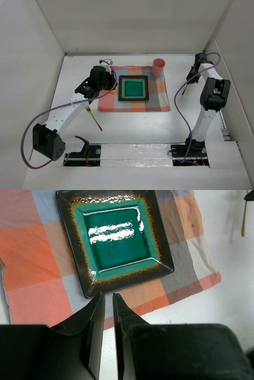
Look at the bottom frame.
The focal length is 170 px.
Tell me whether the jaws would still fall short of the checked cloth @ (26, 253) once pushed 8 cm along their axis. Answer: yes
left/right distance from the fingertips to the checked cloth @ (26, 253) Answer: left: 148 mm
